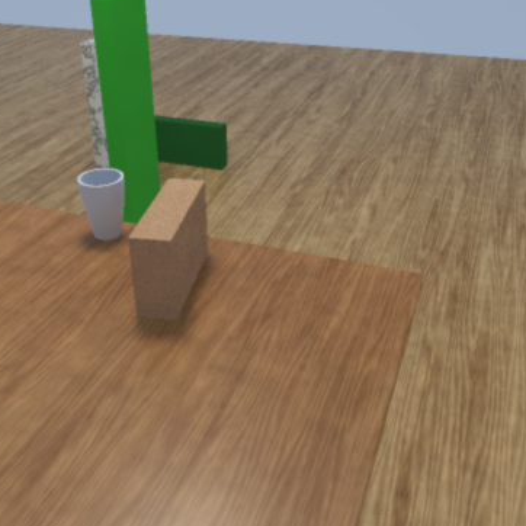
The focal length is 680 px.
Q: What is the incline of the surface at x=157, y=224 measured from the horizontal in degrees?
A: Approx. 0°
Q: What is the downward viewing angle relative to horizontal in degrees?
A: Approx. 31°
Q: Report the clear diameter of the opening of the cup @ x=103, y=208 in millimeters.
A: Approx. 79mm
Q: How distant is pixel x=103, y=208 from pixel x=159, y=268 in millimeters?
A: Approx. 290mm
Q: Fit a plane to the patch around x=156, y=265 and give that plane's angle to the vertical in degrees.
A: Approx. 0°
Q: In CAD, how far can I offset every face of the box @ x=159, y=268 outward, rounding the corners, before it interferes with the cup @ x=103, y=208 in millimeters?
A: Approx. 110mm
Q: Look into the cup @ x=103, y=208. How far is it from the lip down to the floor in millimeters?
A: Approx. 122mm
